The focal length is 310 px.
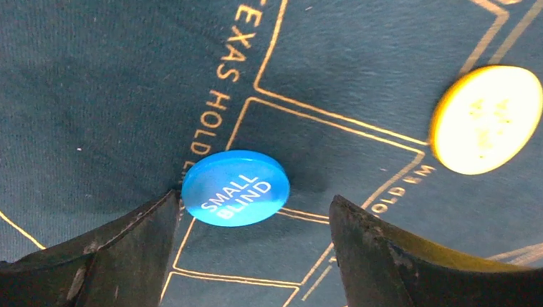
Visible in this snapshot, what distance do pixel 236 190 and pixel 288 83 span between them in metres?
0.053

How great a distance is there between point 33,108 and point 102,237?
0.063 m

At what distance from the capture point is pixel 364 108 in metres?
0.135

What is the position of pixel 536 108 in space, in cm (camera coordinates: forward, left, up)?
(14.4, -12.0, 2.0)

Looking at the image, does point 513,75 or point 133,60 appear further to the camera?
point 513,75

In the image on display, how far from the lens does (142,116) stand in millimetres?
120

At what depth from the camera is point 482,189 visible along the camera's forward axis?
0.178 m

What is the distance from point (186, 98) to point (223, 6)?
36mm

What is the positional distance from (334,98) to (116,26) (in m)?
0.085

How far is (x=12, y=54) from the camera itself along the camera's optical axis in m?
0.102

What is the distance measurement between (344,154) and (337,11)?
0.206 feet

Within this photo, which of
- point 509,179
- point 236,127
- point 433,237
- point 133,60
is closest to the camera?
point 133,60

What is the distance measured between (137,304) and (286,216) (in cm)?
8.9

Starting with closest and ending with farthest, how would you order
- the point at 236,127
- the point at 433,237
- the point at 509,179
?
the point at 236,127 → the point at 509,179 → the point at 433,237

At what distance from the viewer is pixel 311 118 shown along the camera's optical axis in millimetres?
133

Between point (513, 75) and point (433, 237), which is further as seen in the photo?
point (433, 237)

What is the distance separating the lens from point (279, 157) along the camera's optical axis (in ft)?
0.463

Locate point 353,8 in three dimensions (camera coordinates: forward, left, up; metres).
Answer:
(0.112, -0.029, 0.052)

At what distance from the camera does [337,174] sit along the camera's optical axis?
0.507 feet

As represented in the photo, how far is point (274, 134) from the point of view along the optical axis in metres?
0.134

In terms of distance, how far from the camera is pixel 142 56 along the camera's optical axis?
108 mm

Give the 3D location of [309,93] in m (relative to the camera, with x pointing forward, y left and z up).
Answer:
(0.126, -0.015, 0.024)
